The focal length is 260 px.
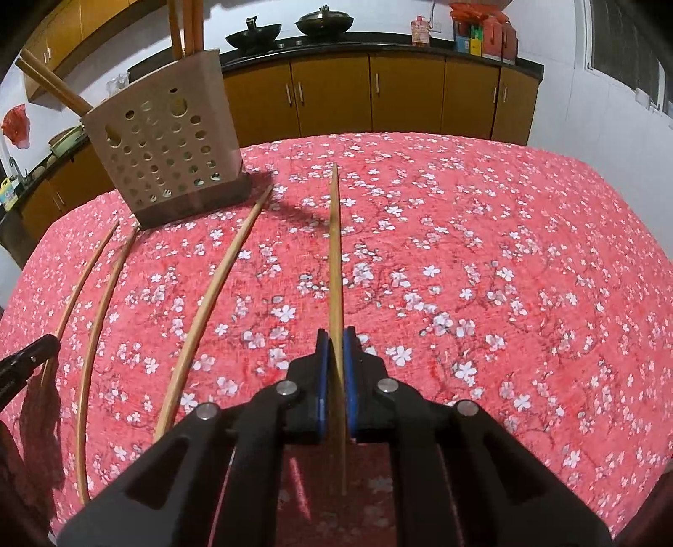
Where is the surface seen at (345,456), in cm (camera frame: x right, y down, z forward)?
(0.5, 8.1, 9.4)

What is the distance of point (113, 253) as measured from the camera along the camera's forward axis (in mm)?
199

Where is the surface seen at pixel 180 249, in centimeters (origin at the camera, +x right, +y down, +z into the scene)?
(-13.1, -2.1, 19.0)

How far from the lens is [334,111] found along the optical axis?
3.717 ft

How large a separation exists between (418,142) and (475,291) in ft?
0.777

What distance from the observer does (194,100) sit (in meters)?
0.141

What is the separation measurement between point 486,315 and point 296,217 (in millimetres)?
155

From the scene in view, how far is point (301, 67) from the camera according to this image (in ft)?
3.030

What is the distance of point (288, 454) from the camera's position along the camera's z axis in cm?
9.5

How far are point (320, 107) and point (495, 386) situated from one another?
1354 mm

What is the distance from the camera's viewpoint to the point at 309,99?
1.066m

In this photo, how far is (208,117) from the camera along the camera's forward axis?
15.6cm

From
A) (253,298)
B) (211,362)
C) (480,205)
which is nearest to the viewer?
(211,362)

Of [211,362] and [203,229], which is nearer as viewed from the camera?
[211,362]

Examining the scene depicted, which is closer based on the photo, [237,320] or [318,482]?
[318,482]

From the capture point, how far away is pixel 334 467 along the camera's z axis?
0.091 m

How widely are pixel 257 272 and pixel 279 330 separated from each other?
47mm
